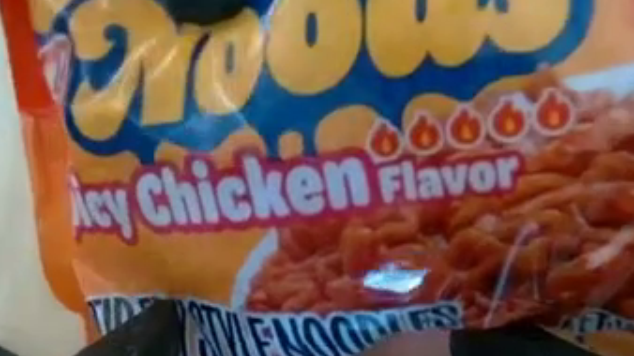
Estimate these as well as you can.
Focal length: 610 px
How much distance separates the camera from the spot at <250, 83>? [cm]
8.1 centimeters.
How far does the camera sit from the spot at <618, 45>? [cm]
The depth is 7.4 centimeters.
How far is the spot at <242, 330> from where the picture was taken? [cm]
That's 9.2 centimeters.
Range to the spot at <188, 62>? [cm]
Somewhere near 8.4 centimeters.
